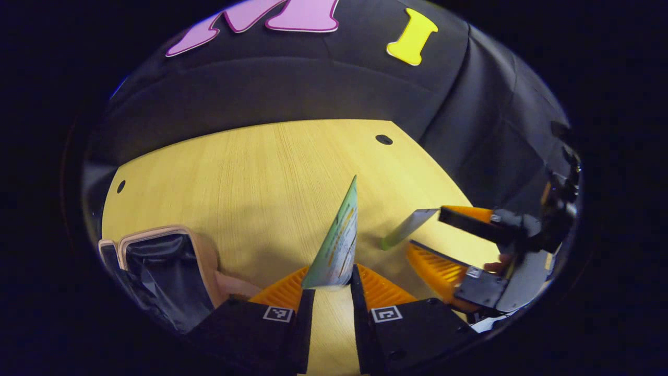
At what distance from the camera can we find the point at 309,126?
0.434 m

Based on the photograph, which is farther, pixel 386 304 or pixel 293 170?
pixel 293 170

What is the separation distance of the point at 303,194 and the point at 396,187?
20.5 cm

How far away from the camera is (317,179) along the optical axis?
330mm

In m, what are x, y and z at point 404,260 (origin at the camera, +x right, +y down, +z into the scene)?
(0.124, 0.138, 0.249)

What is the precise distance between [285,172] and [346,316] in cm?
31.2

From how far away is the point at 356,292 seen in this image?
9.4 cm

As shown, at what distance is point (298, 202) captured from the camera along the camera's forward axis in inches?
11.35

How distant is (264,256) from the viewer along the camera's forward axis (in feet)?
0.710

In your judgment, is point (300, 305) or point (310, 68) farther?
point (310, 68)

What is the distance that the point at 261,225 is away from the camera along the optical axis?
24.8cm

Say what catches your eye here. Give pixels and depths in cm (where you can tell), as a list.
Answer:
- tube (336,245): 10.2 cm
- suitcase (156,266)

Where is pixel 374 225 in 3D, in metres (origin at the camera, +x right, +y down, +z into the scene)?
(0.074, 0.071, 0.285)

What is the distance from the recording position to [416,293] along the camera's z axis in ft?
0.688

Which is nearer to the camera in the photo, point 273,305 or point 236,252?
point 273,305

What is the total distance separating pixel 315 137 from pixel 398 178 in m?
0.241

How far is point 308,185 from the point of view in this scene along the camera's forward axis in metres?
0.317

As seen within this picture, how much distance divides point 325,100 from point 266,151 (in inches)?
8.75
